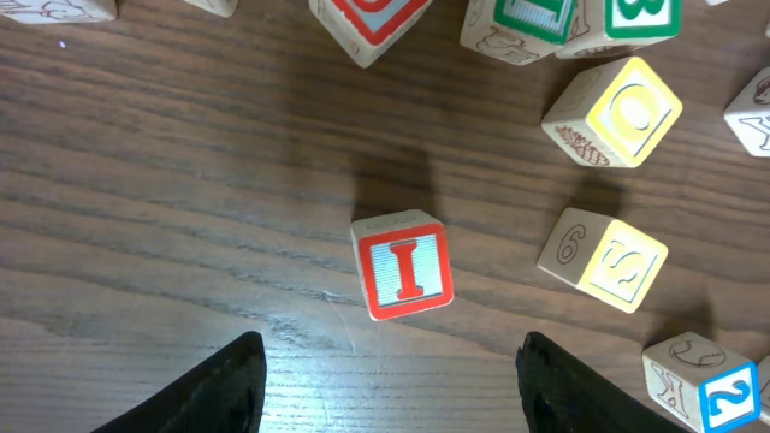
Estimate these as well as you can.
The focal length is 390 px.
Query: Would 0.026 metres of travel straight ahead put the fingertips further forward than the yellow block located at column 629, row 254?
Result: no
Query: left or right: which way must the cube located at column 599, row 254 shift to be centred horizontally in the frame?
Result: left
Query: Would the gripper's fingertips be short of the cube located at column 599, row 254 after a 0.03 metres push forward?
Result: yes
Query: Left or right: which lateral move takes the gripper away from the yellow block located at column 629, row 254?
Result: left
